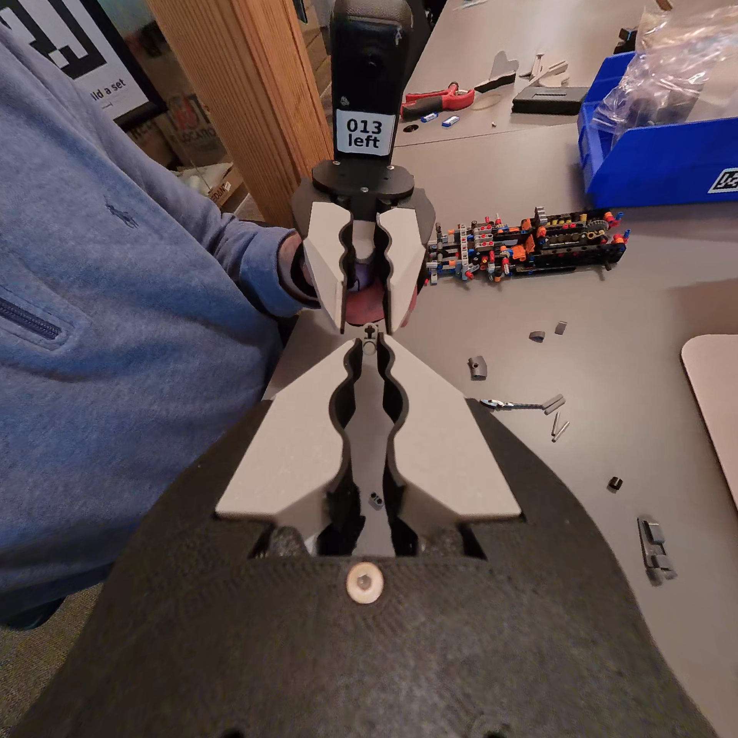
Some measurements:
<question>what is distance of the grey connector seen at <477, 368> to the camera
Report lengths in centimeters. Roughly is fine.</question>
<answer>about 34 cm</answer>
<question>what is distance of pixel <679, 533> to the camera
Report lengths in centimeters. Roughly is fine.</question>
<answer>about 24 cm</answer>
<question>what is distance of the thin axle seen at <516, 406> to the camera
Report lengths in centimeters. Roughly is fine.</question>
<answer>about 32 cm</answer>
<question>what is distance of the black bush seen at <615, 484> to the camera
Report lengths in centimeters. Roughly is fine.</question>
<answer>about 26 cm</answer>
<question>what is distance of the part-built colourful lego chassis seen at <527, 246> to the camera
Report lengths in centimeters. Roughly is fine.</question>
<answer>about 40 cm</answer>
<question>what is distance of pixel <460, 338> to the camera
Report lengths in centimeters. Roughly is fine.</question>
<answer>about 38 cm</answer>
